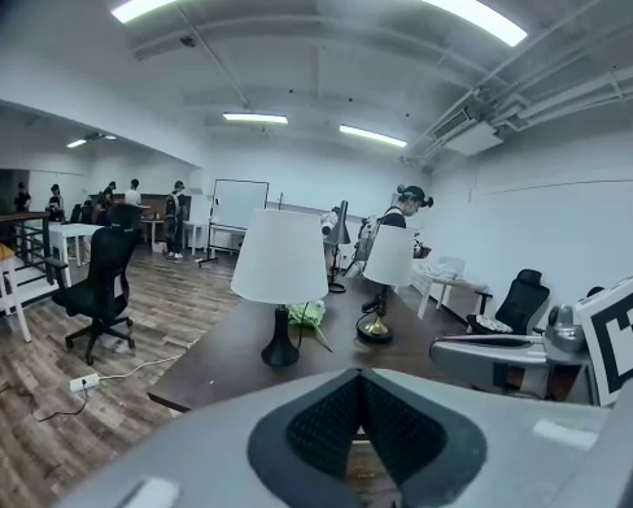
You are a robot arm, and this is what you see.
Question: closer one? pixel x=190, y=391 / pixel x=256, y=207
Answer: Pixel x=190, y=391

Question: how much deeper in the frame is pixel x=409, y=121 than the lamps at x=278, y=257
Answer: 2.58 meters

Question: How far away from the viewer does pixel x=389, y=118 sit?
Answer: 3.07 meters

Question: distance camera pixel x=510, y=169
Answer: 1.74 meters

Question: At what distance from the camera does pixel x=471, y=112 appear?
Answer: 1.70 meters

Question: What is the true 3D distance from pixel x=471, y=112 to the lamps at x=278, y=257?
Answer: 2.97 meters

Question: What is the Euclidean distance between pixel x=510, y=169 and pixel x=190, y=391?
Answer: 3.44 meters

Question: How far back from the lens is pixel x=257, y=251?
Answer: 0.37 meters

